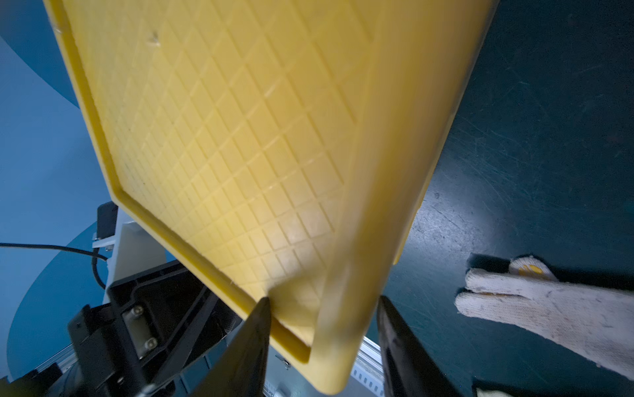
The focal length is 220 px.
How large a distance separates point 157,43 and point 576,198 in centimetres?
31.0

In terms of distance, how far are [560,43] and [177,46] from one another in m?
0.263

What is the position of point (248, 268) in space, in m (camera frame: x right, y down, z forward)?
(-0.029, 0.032, 0.097)

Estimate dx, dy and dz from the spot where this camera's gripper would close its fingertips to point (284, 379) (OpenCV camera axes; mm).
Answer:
(-95, 463, 549)

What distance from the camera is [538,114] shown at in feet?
0.627

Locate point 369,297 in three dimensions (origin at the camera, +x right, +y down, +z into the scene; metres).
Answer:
(0.017, 0.033, 0.072)

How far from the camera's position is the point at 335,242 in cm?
6.5

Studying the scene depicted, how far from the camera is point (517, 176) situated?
21.2 cm

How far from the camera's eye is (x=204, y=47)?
0.061 metres

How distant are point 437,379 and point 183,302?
0.142m

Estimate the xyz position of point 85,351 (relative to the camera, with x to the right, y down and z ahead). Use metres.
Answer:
(-0.123, 0.080, 0.118)

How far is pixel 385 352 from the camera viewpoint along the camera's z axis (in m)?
0.084

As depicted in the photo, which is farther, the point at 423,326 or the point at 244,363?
the point at 423,326

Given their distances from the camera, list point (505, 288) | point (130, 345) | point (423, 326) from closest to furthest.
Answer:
1. point (130, 345)
2. point (505, 288)
3. point (423, 326)

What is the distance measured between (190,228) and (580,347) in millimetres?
361

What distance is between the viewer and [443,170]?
244mm

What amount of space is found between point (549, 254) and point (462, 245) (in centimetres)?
7.2

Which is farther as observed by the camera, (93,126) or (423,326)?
(423,326)

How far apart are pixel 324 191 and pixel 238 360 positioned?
55mm

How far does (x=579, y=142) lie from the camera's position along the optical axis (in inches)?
7.22

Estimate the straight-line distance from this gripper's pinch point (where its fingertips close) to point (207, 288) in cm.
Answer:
7.4

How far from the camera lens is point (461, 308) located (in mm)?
277

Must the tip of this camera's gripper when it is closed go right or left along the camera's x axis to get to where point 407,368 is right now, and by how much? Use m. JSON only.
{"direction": "right", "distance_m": 0.027}

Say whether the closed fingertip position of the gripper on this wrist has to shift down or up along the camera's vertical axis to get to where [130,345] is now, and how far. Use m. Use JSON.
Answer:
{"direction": "down", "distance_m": 0.025}

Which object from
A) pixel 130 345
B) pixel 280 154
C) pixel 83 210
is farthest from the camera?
pixel 83 210

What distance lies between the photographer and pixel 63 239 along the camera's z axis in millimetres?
541

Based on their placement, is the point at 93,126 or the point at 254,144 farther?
the point at 93,126
